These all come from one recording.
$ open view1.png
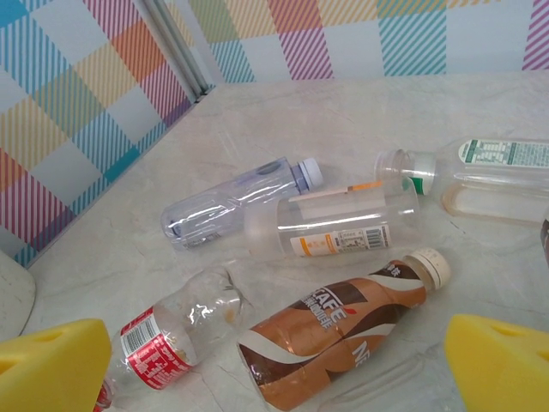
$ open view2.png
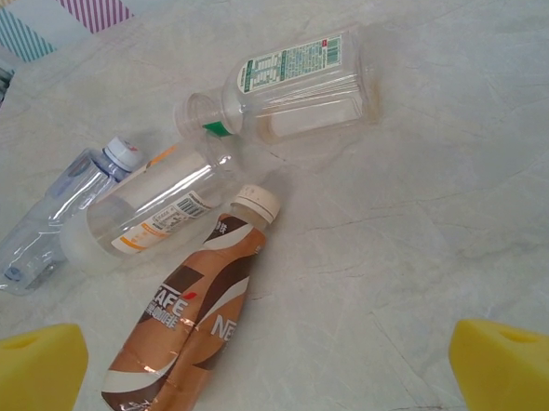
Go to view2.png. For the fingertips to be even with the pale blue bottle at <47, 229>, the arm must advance 22.0 centimeters.
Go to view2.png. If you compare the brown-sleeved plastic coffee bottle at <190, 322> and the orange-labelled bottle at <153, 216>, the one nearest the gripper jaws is the brown-sleeved plastic coffee bottle.
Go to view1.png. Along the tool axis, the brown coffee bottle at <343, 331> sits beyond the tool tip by 9.2 centimeters.
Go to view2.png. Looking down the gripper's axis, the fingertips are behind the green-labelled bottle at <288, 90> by 18.5 centimeters.
